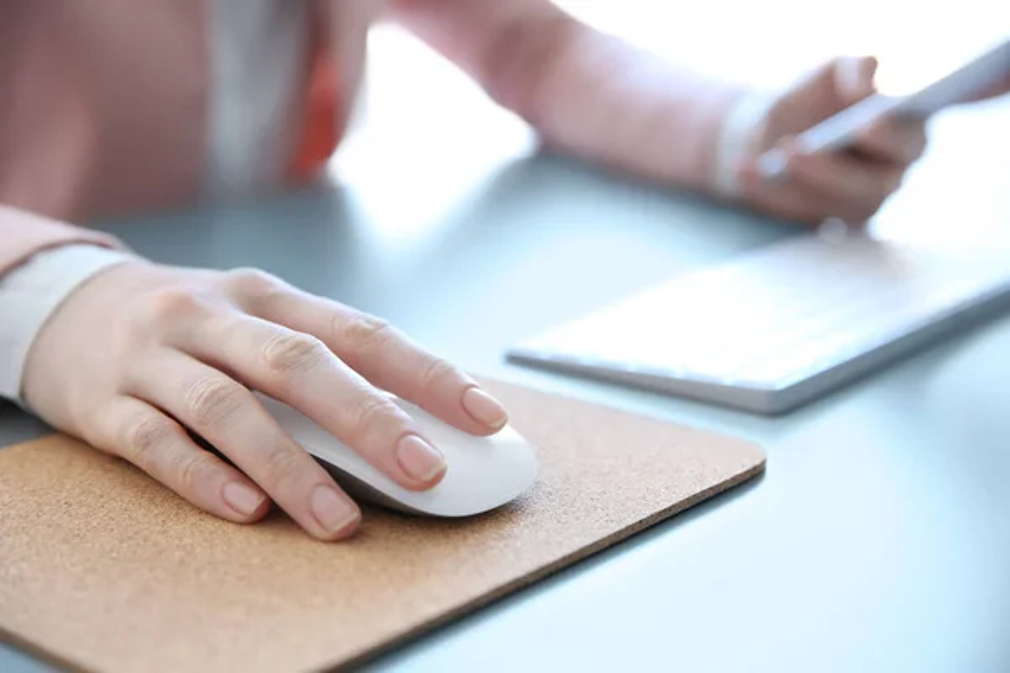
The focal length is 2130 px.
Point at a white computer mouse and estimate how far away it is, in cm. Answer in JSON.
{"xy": [457, 488], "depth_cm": 68.2}
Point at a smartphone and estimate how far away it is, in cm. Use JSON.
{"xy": [901, 106], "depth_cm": 101.3}
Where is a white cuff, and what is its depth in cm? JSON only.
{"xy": [739, 140], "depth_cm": 107.5}
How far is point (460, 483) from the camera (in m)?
0.683
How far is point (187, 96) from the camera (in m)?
1.095
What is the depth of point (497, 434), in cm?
70.6
